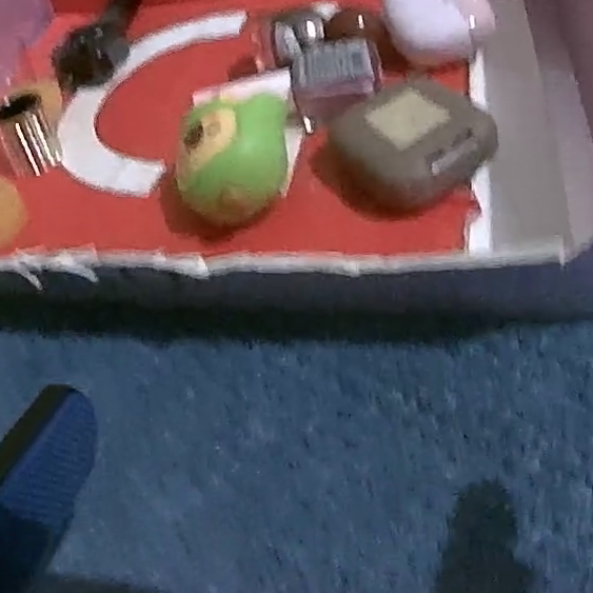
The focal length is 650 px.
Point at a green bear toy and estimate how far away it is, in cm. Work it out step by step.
Position in the image: (231, 165)
Endpoints: (229, 100), (236, 226)
Size in pixels = sqrt((236 - 229)^2 + (226 - 100)^2) = 126 px
Actual size: about 4.2 cm
Distance from the camera = focal length * actual size / size in pixels = 650 * 4.2 / 126 = 21.7 cm
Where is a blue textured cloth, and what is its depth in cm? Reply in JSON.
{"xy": [366, 579], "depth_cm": 13.3}
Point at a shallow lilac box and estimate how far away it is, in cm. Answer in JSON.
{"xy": [576, 85], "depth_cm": 25.7}
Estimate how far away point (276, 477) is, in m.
0.156
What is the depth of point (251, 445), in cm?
16.3
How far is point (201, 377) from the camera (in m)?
0.180
